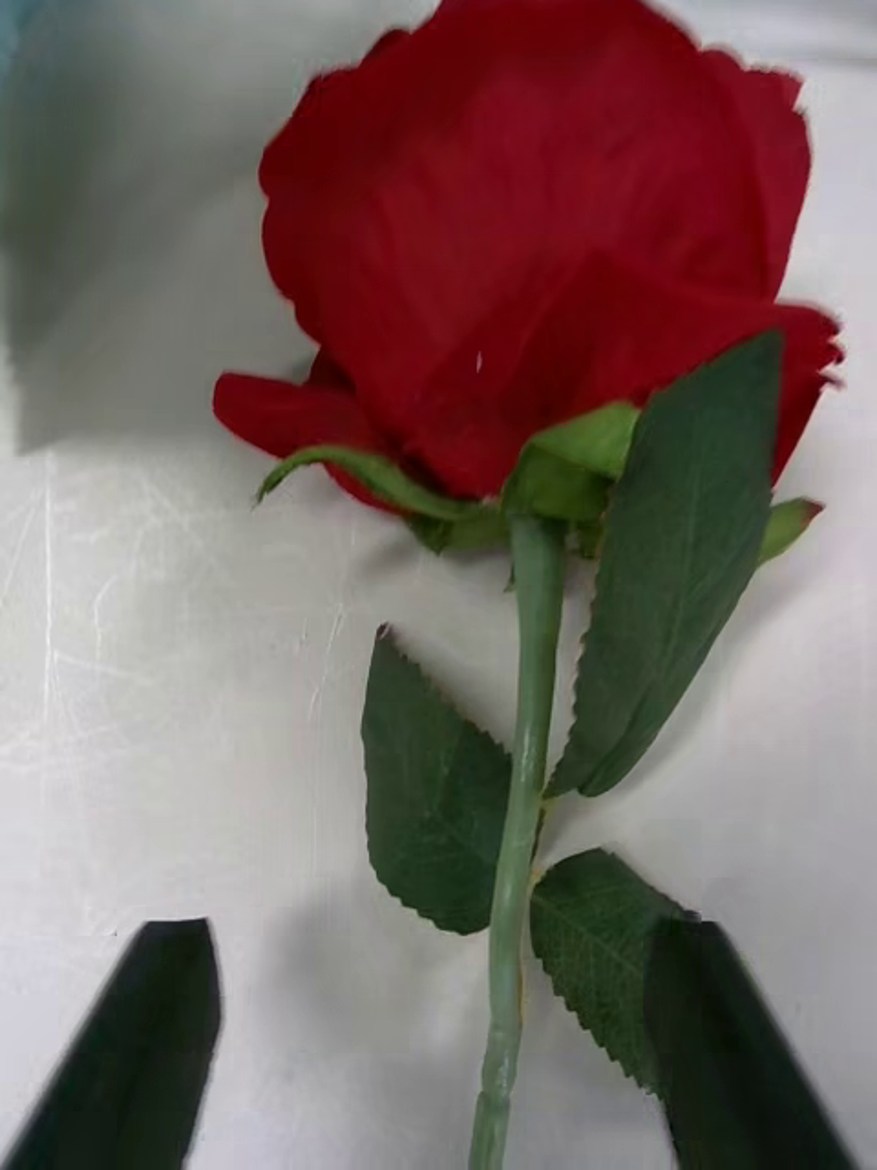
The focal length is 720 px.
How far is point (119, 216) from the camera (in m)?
0.144
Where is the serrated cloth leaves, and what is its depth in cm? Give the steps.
Location: (441, 788)
Edges: (366, 780), (508, 780)
Apparent size = 508 − 366 = 142 px
Actual size ≈ 2.5 cm
Depth = focal length × actual size ÷ apparent size = 720 × 2.5 ÷ 142 = 12.7 cm
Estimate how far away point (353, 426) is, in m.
0.107
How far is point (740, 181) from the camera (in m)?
0.082
